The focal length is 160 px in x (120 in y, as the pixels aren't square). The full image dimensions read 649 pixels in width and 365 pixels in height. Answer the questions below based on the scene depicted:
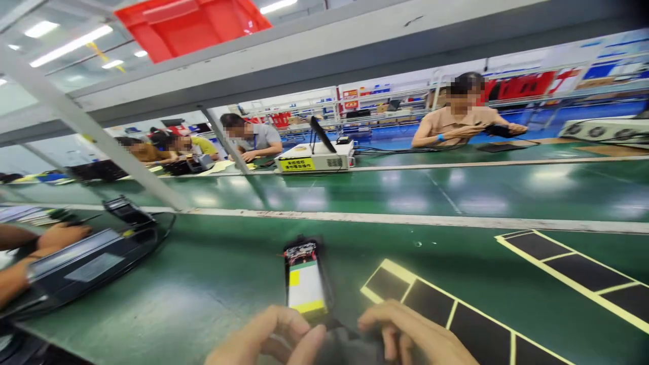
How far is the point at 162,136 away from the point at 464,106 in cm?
261.1

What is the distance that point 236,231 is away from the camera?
50.4cm

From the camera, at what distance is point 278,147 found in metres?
1.573

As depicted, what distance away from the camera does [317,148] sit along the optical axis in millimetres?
935

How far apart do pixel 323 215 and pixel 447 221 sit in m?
0.359

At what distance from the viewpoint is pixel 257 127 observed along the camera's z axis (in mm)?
1492

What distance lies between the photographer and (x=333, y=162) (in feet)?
2.834

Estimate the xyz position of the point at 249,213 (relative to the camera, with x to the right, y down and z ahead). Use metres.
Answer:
(-0.289, 0.160, 0.614)

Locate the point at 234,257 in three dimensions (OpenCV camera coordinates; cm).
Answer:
(-22.7, 25.2, 40.0)

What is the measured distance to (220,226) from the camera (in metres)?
0.547

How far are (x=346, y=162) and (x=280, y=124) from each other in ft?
15.828

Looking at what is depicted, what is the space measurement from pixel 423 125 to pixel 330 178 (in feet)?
2.947

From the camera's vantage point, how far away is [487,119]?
1.044 meters

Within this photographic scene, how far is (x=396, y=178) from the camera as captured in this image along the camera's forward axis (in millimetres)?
5486

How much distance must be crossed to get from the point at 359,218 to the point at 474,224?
0.976ft

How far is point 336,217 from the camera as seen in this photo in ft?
1.679

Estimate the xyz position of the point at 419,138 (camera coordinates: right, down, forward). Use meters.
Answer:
(0.715, -0.440, 1.178)
